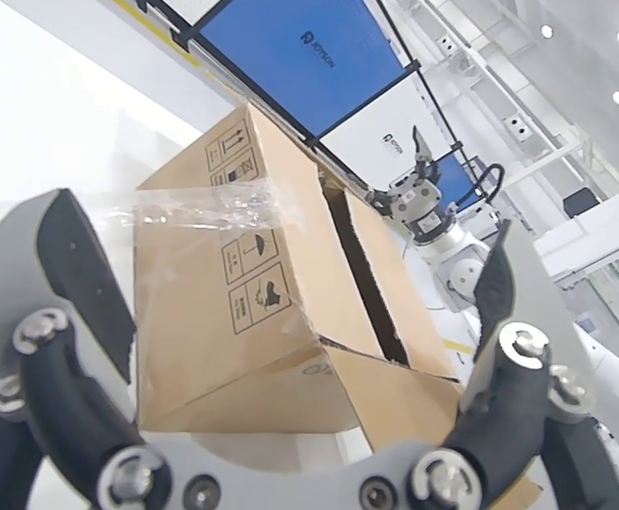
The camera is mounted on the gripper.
[request] distance from camera to point (217,57)?
[reply] 100.3 inches, roughly.
[request] Along the viewing direction, how far away is point (193,216)?
[reply] That's 12.8 inches.
[request] What's the range from the camera to point (375,113)?
[reply] About 134.9 inches from the camera.
[request] What's the distance from my viewpoint to point (302,426)?
[reply] Depth: 17.2 inches.
[request] Where along the depth axis is point (515,368), counting from the camera?
[reply] Around 3.2 inches.
